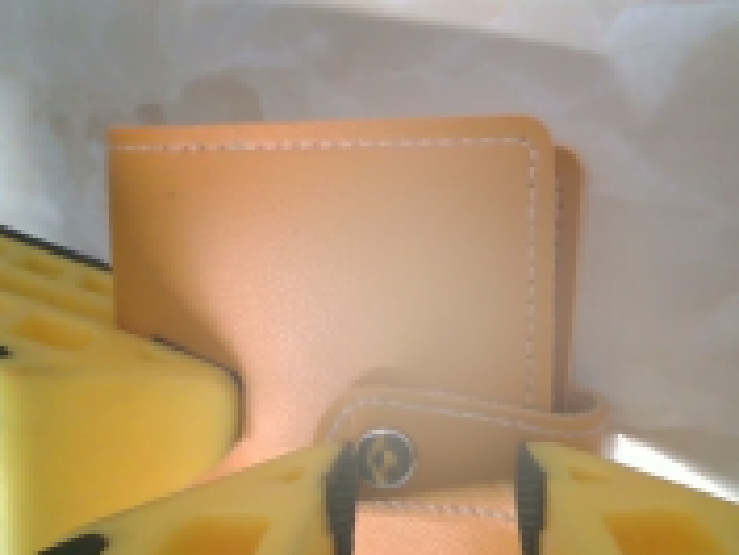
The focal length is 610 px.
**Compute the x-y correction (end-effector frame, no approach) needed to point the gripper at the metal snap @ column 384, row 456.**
0.8 centimetres to the left, 0.1 centimetres up.

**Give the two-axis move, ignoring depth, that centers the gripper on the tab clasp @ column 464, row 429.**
0.4 centimetres to the right, 0.7 centimetres up.

